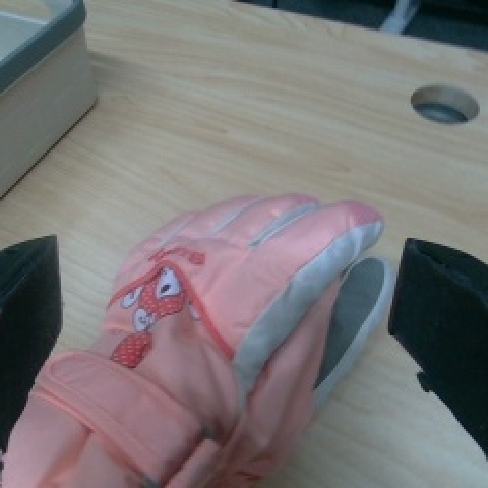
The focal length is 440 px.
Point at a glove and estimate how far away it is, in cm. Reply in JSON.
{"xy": [175, 407], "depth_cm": 13.6}
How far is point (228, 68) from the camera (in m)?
0.402
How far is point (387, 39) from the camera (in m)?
0.408
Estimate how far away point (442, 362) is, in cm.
8.0
